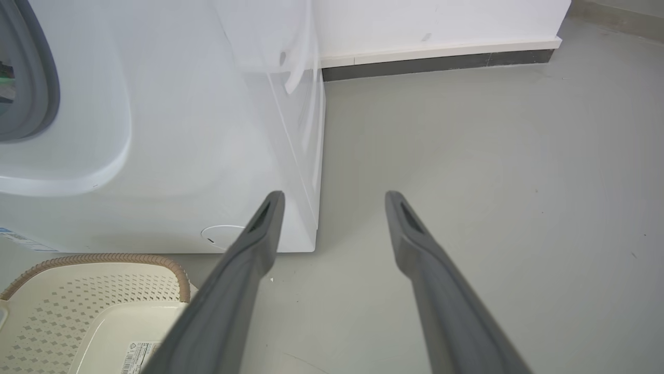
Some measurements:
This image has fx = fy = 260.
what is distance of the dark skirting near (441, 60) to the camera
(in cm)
75.7 centimeters.
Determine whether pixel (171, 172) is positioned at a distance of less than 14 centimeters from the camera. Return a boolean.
False
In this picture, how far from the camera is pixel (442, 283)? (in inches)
2.8 inches.
